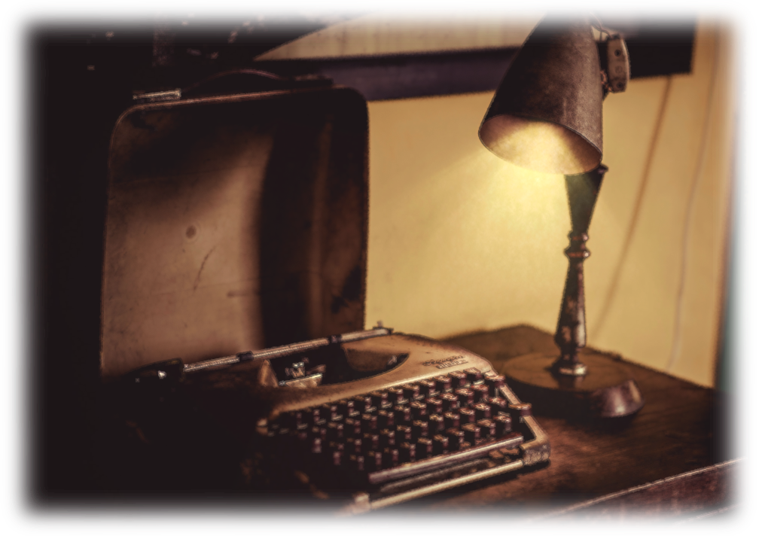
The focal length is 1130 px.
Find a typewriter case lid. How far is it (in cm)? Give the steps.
Pixel: (234, 226)
Edge pixels: (100, 357), (362, 98)
Size in pixels = sqrt((362 - 100)**2 + (357 - 98)**2) = 368 px
True size ~ 38.0 cm
Distance from the camera = focal length * true size / size in pixels = 1130 * 38.0 / 368 = 116.7 cm
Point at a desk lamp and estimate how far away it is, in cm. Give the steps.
Pixel: (568, 148)
Edge pixels: (556, 11), (577, 415)
Size in pixels = sqrt((577 - 556)**2 + (415 - 11)**2) = 405 px
True size ~ 40.5 cm
Distance from the camera = focal length * true size / size in pixels = 1130 * 40.5 / 405 = 113.0 cm
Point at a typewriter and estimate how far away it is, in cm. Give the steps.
Pixel: (375, 418)
Edge pixels: (129, 378), (548, 442)
Size in pixels = sqrt((548 - 129)**2 + (442 - 378)**2) = 424 px
True size ~ 39.4 cm
Distance from the camera = focal length * true size / size in pixels = 1130 * 39.4 / 424 = 105.0 cm
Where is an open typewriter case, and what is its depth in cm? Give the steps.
Pixel: (253, 284)
Edge pixels: (199, 94), (306, 519)
Size in pixels = sqrt((306 - 199)**2 + (519 - 94)**2) = 438 px
True size ~ 43.5 cm
Distance from the camera = focal length * true size / size in pixels = 1130 * 43.5 / 438 = 112.2 cm
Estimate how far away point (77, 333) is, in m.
1.139
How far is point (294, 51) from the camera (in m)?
1.187
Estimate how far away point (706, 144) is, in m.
1.508
